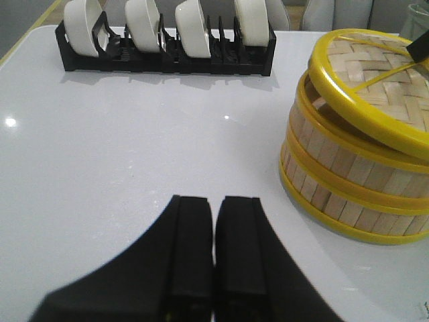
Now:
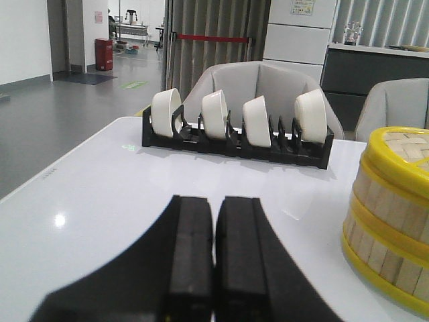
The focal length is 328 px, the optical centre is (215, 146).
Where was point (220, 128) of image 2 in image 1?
[152, 42]
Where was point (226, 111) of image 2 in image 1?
[158, 15]
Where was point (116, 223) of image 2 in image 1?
[49, 183]
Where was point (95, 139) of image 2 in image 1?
[7, 67]
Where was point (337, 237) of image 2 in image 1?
[276, 160]
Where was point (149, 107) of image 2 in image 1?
[62, 23]
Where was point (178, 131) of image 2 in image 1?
[104, 48]
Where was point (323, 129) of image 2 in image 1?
[265, 34]
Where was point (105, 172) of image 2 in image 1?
[27, 115]
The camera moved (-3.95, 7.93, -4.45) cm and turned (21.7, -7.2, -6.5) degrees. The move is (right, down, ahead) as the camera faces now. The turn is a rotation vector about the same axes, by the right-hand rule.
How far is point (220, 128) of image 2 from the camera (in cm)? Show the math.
In image 1: (152, 42)
Lens distortion: small
Corrected for the turn = (152, 42) rotated by (-21.7, 7.2, 6.5) degrees = (201, 166)
Shift in y = 166 - 128 = 38 px
Pixels from centre = 166 - 146 = 20 px
Depth = (focal length * move down - pixels from centre * move ahead) / shift = (328 * 7.93 - 20 * (-4.45)) / 38 = (2601.04 - (-89)) / 38 = 2690.04 / 38 = 70.8 cm
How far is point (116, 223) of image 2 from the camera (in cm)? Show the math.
In image 1: (49, 183)
Lens distortion: small
Corrected for the turn = (49, 183) rotated by (-21.7, 7.2, 6.5) degrees = (73, 296)
Shift in y = 296 - 223 = 73 px
Pixels from centre = 296 - 146 = 150 px
Depth = (focal length * move down - pixels from centre * move ahead) / shift = (328 * 7.93 - 150 * (-4.45)) / 73 = (2601.04 - (-667.5)) / 73 = 3268.54 / 73 = 44.8 cm
